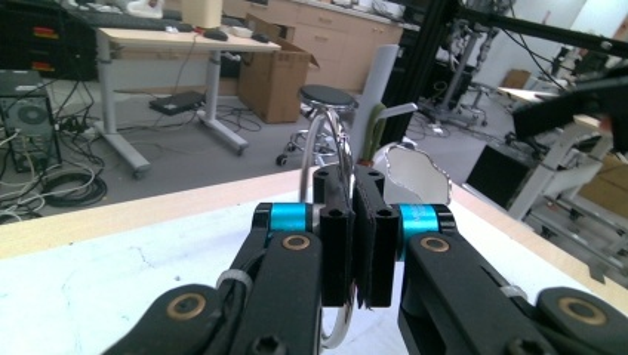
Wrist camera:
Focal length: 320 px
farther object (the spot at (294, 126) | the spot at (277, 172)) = the spot at (294, 126)
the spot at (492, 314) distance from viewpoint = 5 cm
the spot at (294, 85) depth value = 233 cm
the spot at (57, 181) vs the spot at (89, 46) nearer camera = the spot at (57, 181)
